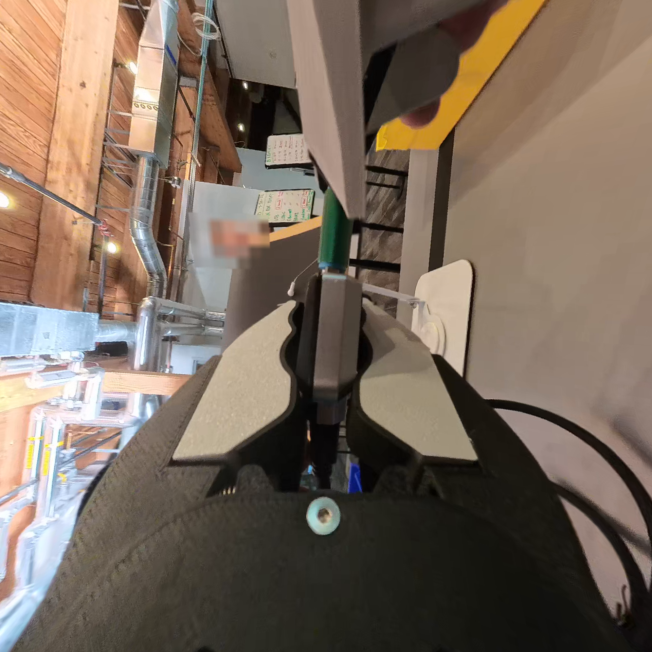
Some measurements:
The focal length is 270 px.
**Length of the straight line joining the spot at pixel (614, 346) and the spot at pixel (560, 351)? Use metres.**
That's roughly 0.037 metres.

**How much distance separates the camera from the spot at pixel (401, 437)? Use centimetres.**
Close to 6.6 centimetres.

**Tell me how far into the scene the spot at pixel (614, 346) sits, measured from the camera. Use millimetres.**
The depth is 179 millimetres.

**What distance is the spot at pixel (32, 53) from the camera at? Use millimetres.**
About 2360 millimetres.

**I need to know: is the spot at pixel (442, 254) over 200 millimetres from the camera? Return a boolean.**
true

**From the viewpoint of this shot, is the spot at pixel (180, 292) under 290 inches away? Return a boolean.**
true

